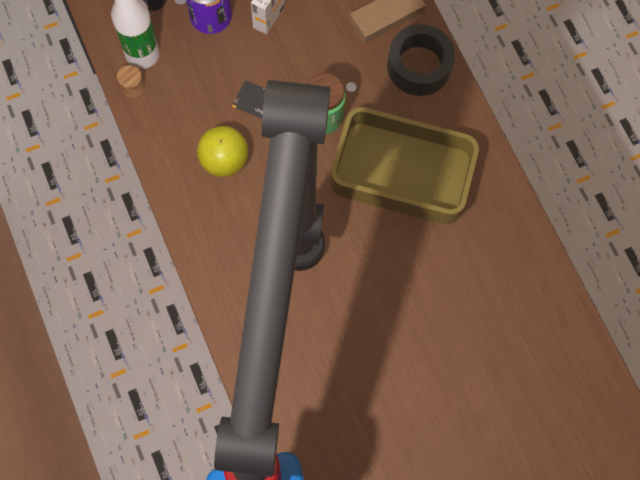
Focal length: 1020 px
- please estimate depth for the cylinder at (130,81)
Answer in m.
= 1.71
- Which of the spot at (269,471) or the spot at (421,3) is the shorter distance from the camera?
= spot at (269,471)
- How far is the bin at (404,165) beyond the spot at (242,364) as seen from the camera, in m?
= 0.56
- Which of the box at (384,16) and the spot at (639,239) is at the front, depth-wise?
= box at (384,16)
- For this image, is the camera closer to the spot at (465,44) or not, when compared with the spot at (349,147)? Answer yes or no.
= No
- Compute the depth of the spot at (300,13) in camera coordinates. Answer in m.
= 1.80
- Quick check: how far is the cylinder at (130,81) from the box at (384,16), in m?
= 0.45
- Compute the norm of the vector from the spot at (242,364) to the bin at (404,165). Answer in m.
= 0.67
